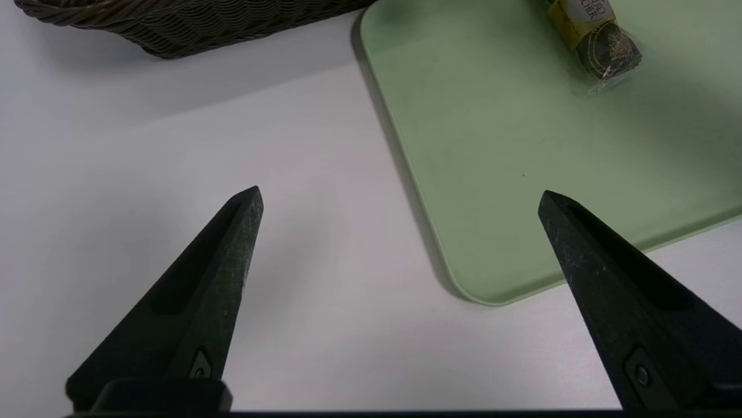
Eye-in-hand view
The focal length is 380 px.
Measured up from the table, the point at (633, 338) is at 8.0in.
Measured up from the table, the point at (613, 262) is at 7.8in.
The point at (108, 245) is 0.0in above the table.
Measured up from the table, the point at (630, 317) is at 8.0in.
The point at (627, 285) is 8.0in above the table.
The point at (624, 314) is 7.9in above the table.
